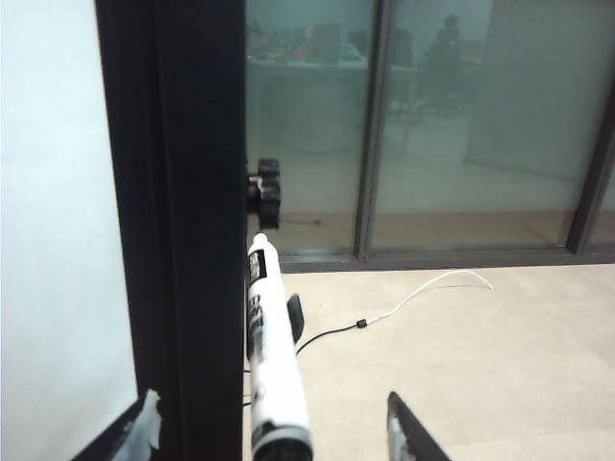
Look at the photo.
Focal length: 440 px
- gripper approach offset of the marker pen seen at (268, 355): 1.2 in
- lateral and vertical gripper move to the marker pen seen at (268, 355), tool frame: Left by 0.2 in / down by 0.8 in
